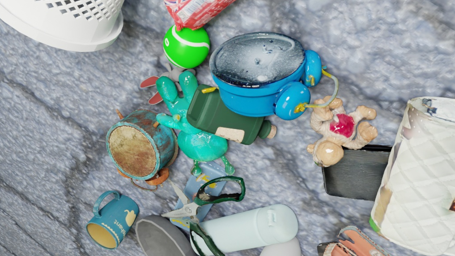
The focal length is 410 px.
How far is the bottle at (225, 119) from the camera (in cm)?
59.4
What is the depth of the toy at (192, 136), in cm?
65.0
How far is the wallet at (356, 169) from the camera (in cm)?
58.2
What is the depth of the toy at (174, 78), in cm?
65.3
